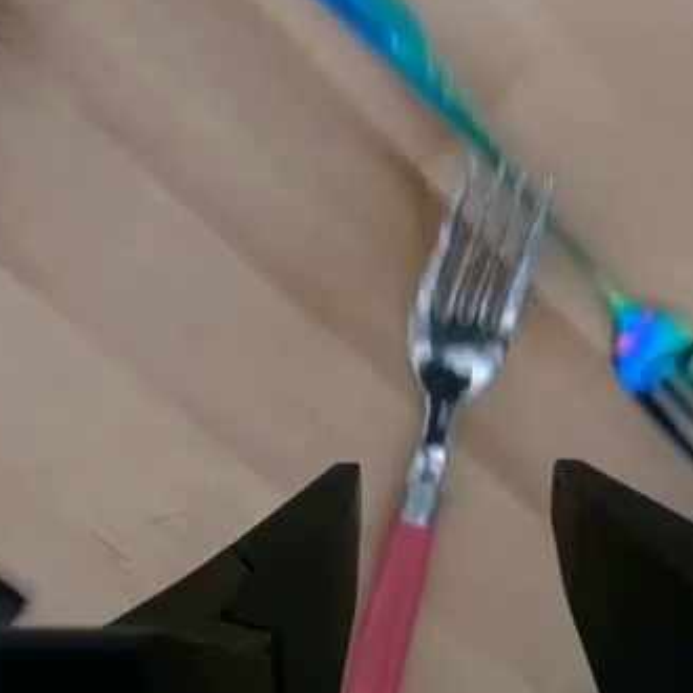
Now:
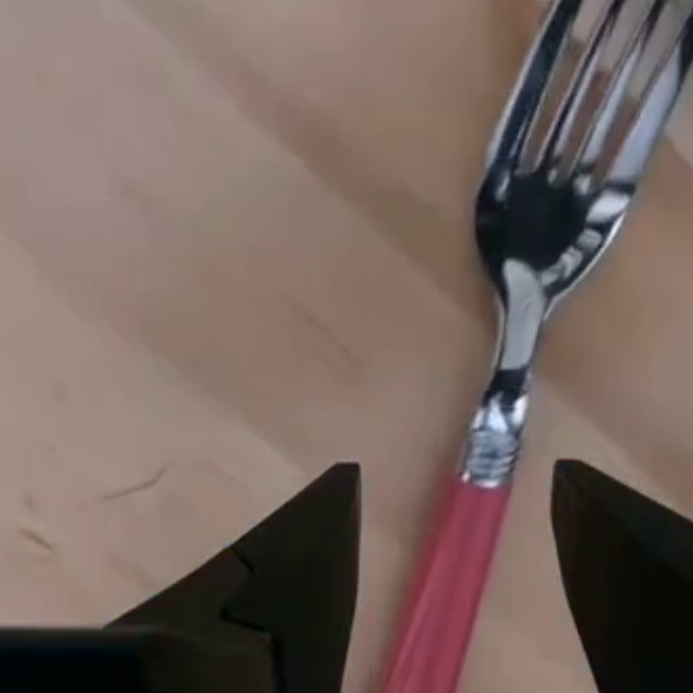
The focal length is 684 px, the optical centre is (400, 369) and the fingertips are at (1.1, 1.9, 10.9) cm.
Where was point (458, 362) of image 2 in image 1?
[401, 436]
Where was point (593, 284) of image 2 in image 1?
[494, 388]
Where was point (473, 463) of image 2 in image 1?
[408, 507]
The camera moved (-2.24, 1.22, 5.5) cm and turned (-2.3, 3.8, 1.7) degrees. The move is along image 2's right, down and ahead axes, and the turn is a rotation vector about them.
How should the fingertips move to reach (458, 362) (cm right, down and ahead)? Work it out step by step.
In image 1: (401, 436)
Lens distortion: small
With the camera's turn undone = (401, 436) rotated by (2.3, -3.8, -1.7) degrees = (357, 409)
Disparity in x = 357 - 458 = -101 px
Pixels from centre = 357 - 400 = -43 px
Depth = (focal length * move right - pixels from centre * move ahead) / disparity = (684 * (-2.24) - (-43) * 5.5) / (-101) = (-1532.16 - (-236.5)) / (-101) = -1295.66 / (-101) = 12.8 cm
Right of the camera = (x - centre x) * depth / focal length = (458 - 400) * 12.8 / 684 = 1.1 cm
Down from the camera = (y - centre y) * depth / focal length = (362 - 369) * 12.8 / 684 = -0.1 cm
From the fingertips = (right, down, depth) - fingertips = (1.1, -0.1, 12.8) - (1.1, 1.9, 10.9) = (0.0, -2.0, 1.9) cm
Between the fingers? no
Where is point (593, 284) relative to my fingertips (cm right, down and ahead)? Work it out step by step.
In image 1: (494, 388)
Lens distortion: small
With the camera's turn undone = (494, 388) rotated by (2.3, -3.8, -1.7) degrees = (448, 358)
Disparity in x = 448 - 593 = -145 px
Pixels from centre = 448 - 400 = 48 px
Depth = (focal length * move right - pixels from centre * move ahead) / disparity = (684 * (-2.24) - 48 * 5.5) / (-145) = (-1532.16 - 264) / (-145) = -1796.16 / (-145) = 12.4 cm
Right of the camera = (x - centre x) * depth / focal length = (593 - 400) * 12.4 / 684 = 3.5 cm
Down from the camera = (y - centre y) * depth / focal length = (284 - 369) * 12.4 / 684 = -1.5 cm
From the fingertips = (right, down, depth) - fingertips = (3.5, -1.5, 12.4) - (1.1, 1.9, 10.9) = (2.4, -3.4, 1.5) cm
Between the fingers? no
